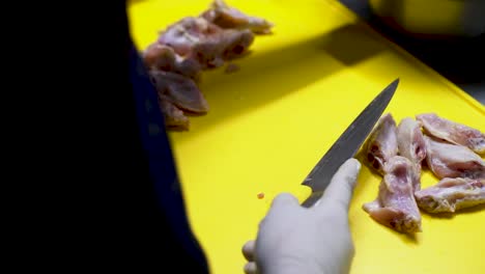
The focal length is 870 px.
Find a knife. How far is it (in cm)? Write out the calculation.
Position in the image: (347, 144)
Edge pixels: (302, 204), (398, 78)
Size in pixels = √((398 − 302)² + (204 − 78)²) = 158 px
Real size ≈ 17.0 cm
Depth = focal length × real size / size in pixels = 870 × 17.0 / 158 = 93.6 cm
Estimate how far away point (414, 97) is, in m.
1.039
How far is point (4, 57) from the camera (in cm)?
57.8
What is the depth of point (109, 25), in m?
0.596
